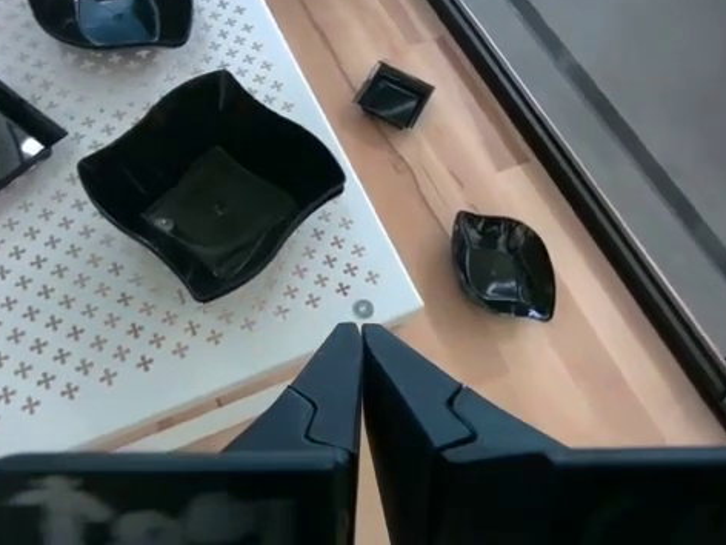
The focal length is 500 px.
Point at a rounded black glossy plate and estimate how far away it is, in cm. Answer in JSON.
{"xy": [505, 273], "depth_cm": 40.6}
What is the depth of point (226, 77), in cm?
23.6
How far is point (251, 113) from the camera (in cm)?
23.7
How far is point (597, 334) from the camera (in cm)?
41.7
